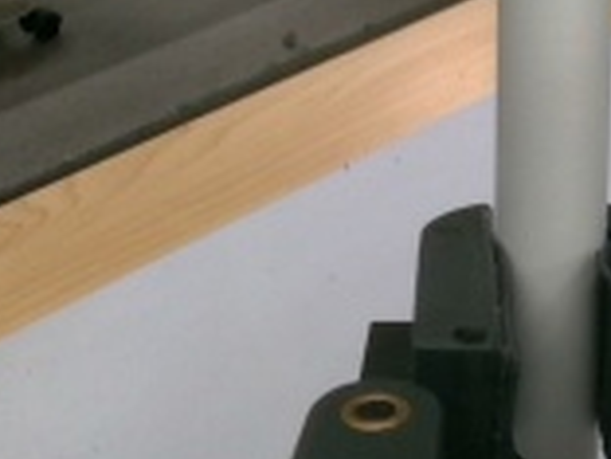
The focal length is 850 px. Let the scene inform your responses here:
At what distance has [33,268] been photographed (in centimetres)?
36.3

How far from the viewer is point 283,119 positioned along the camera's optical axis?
1.328 ft

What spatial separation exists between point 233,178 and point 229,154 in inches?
0.66

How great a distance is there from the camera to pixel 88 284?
351 mm

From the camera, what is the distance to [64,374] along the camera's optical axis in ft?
0.964

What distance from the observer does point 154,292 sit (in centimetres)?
31.2

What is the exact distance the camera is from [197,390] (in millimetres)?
278

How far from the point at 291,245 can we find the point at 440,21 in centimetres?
18.8

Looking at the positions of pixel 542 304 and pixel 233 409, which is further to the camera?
pixel 233 409

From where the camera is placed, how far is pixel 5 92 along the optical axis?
5.354 feet

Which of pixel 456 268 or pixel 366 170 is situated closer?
pixel 456 268

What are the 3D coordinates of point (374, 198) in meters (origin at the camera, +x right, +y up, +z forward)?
(0.027, 0.012, 0.325)

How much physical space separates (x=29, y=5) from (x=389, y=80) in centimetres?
142.8

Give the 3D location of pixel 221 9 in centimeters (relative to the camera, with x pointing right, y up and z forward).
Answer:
(-15.8, 43.1, 172.5)

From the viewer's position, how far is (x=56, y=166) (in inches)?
57.20

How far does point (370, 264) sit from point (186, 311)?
65 millimetres

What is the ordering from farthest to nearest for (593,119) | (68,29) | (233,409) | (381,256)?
(68,29)
(381,256)
(233,409)
(593,119)
